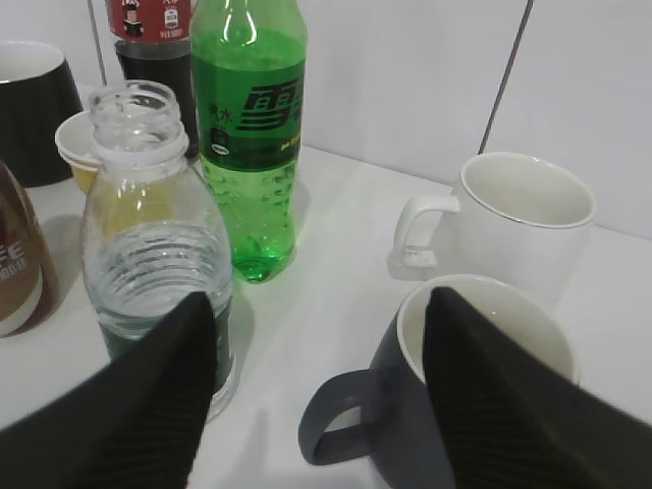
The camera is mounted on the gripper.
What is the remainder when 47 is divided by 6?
5

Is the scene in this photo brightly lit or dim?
Brightly lit

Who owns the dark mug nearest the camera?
I can't tell from the photo who owns that mug.

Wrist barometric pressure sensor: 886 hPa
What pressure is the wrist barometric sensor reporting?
886 hPa

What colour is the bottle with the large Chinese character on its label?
The bottle is green.

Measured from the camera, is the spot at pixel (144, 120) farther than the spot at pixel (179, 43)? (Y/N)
N

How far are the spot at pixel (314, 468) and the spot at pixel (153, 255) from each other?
5.2 in

